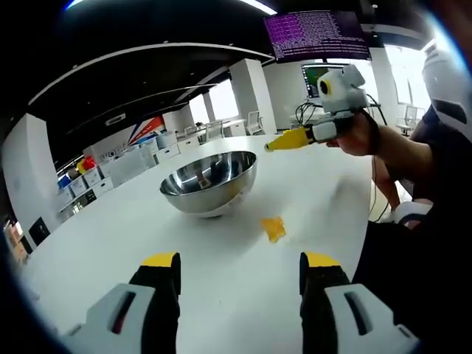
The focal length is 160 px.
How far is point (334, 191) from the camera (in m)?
0.28
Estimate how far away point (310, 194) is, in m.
0.30
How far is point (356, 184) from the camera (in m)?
0.28
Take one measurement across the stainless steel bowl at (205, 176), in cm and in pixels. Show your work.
Real span ~ 15.4 cm
Opposite edges: (169, 200), (256, 171)
Span in the image = sqrt((256 - 169)**2 + (200 - 171)**2) = 92 px
